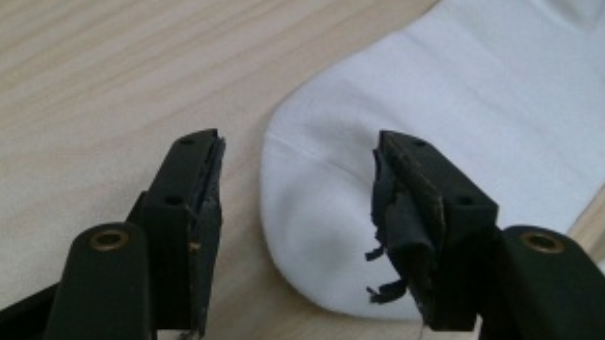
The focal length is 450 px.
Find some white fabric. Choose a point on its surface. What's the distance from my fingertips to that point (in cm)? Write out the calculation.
Where the fingertips would meet: pixel (299, 175), depth ≈ 11.4 cm
White fabric: pixel (539, 73), depth ≈ 16.0 cm
Forward = object depth - fingertip depth = 16.0 - 11.4 = 4.6 cm
Right of the fingertips ≈ 9.0 cm
Down from the fingertips ≈ -3.3 cm
Total distance = √(forward² + right² + down²) = √(4.6² + 9.0² + (-3.3)²) = 10.6 cm
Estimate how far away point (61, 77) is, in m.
0.139
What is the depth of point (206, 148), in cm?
9.3
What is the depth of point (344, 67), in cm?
15.2
